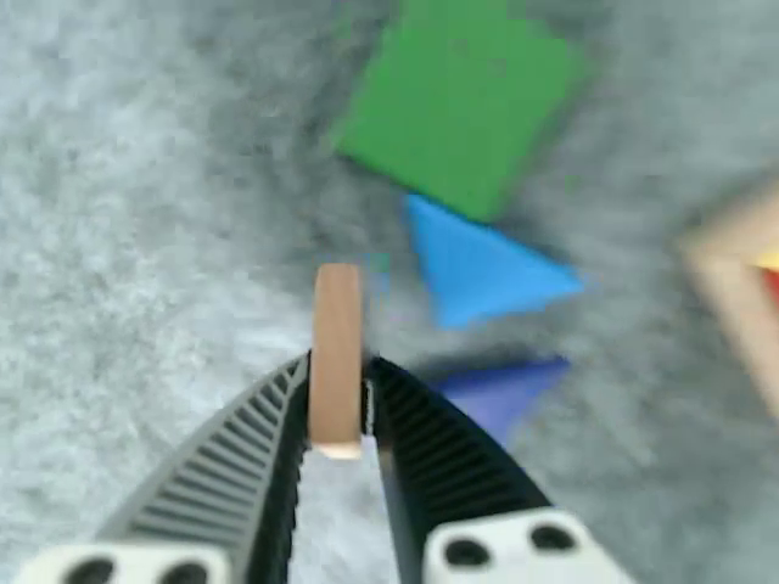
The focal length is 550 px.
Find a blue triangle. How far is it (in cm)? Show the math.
Pixel: (487, 271)
Endpoints: (454, 327), (499, 231)
Span in the image = √((499 - 454)² + (327 - 231)²) = 106 px
True span ≈ 2.6 cm
Distance = focal length × true span / span in the image = 550 × 2.6 / 106 = 13.5 cm
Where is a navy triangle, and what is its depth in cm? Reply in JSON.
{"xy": [498, 392], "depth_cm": 14.3}
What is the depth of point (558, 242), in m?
0.135
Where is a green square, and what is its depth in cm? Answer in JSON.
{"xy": [469, 102], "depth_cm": 11.8}
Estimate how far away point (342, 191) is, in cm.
13.0
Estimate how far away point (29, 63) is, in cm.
11.9
